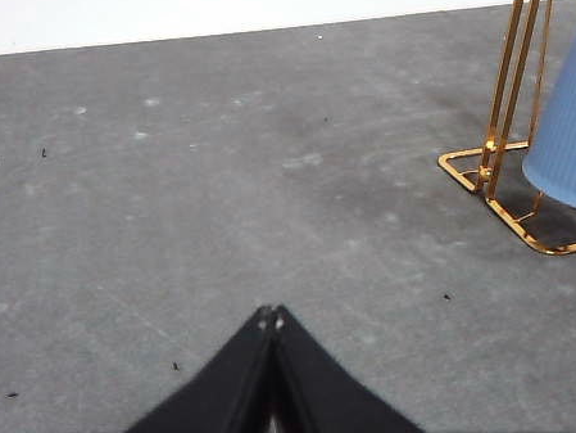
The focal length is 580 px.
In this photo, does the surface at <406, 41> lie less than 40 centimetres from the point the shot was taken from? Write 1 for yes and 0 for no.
0
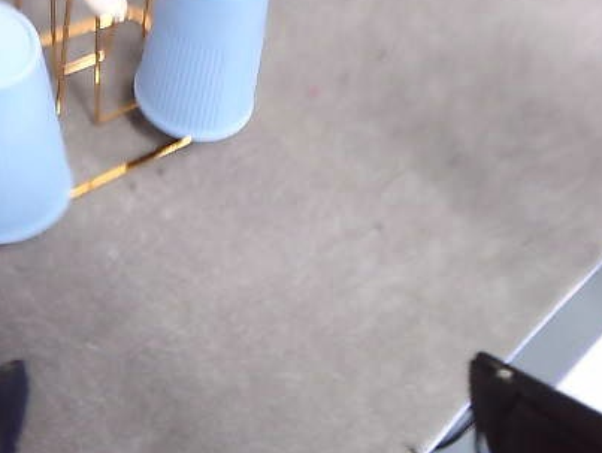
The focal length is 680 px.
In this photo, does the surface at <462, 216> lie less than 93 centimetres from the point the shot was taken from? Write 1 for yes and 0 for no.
1
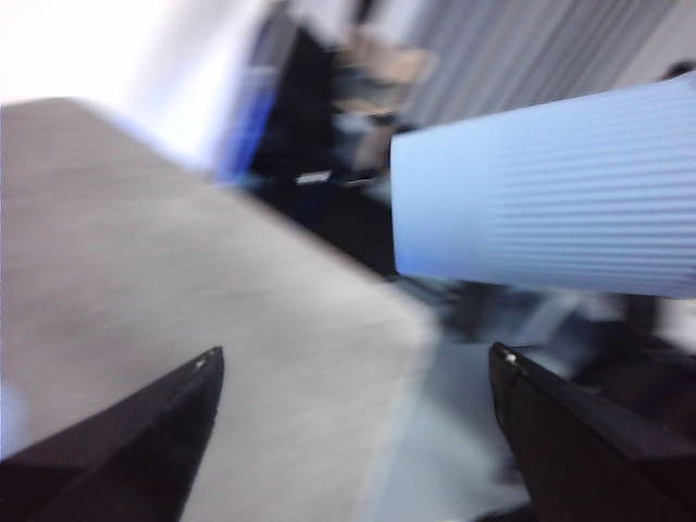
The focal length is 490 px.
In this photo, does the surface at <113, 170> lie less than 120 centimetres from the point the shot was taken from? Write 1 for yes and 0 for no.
1
